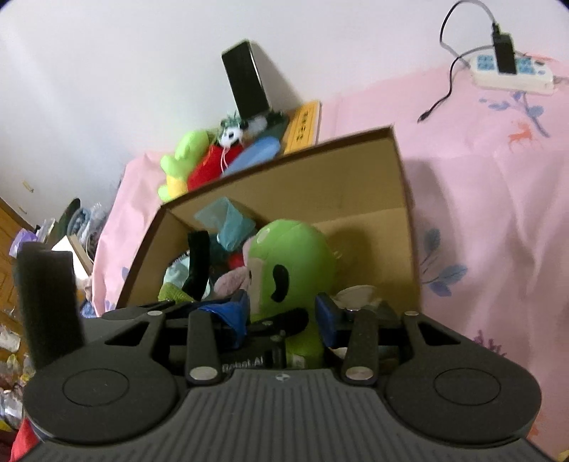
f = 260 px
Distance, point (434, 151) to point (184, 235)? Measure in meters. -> ~0.372 m
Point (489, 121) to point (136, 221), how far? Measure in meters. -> ~0.770 m
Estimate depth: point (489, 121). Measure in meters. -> ~0.273 m
